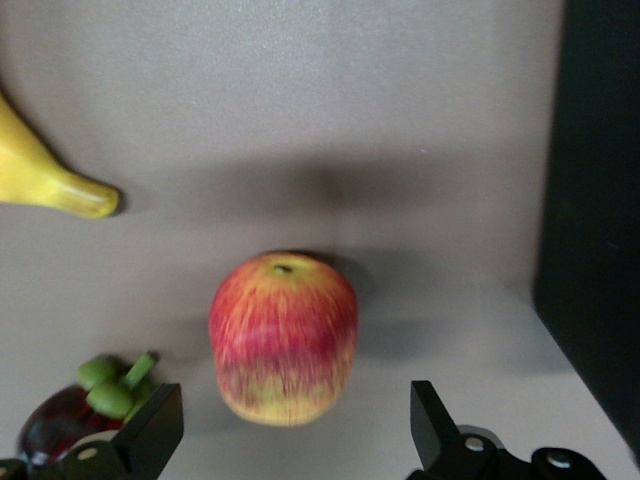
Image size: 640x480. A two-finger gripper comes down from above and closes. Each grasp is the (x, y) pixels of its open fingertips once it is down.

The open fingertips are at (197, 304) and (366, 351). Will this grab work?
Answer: Yes

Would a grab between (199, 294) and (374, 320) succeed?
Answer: Yes

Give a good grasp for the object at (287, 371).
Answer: [[191, 313], [375, 342]]

